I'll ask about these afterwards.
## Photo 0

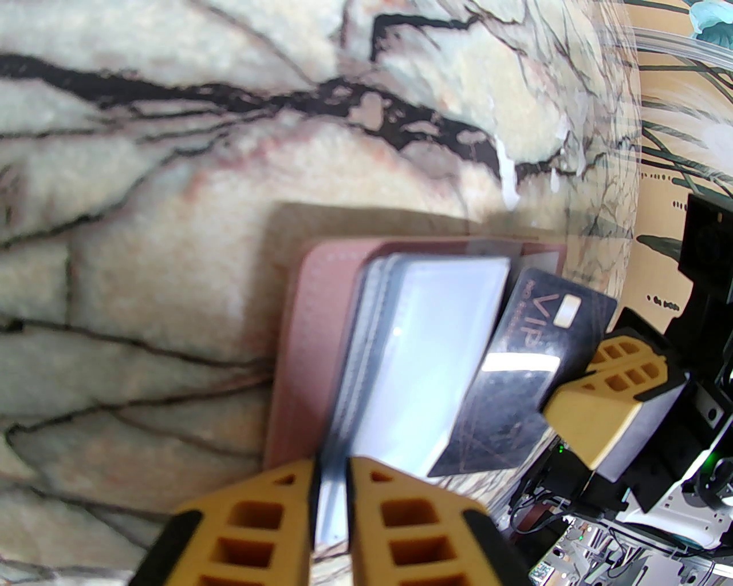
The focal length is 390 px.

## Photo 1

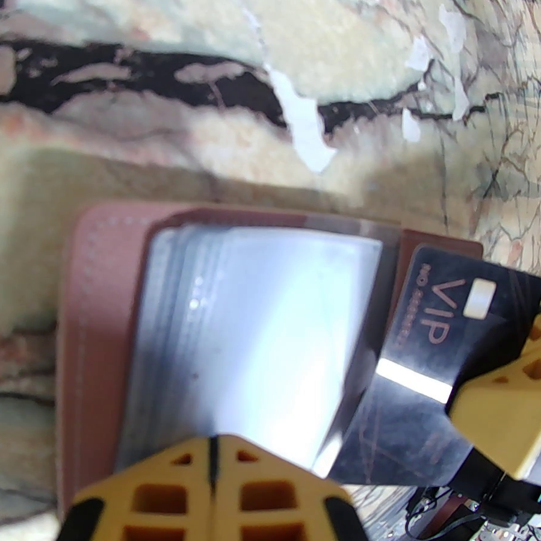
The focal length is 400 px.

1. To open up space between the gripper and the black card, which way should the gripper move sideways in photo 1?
left
